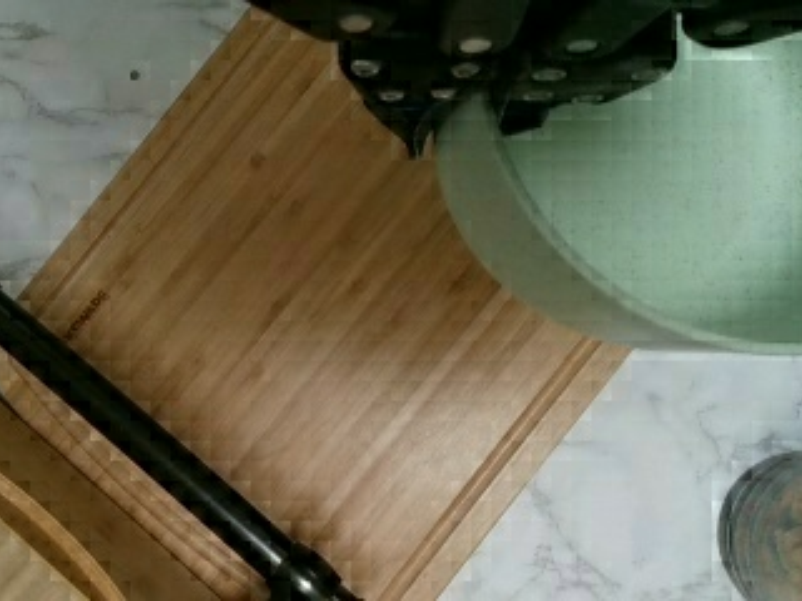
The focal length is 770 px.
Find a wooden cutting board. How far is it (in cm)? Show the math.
Location: (289, 311)
Endpoints: (143, 147), (528, 478)
Span in the image = √((528 - 143)² + (478 - 147)²) = 508 px
Actual span ≈ 30.2 cm
Distance from the camera = focal length · actual span / span in the image = 770 · 30.2 / 508 = 45.8 cm
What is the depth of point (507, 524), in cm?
44.4
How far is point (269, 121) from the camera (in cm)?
47.2
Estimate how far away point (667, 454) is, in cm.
44.4
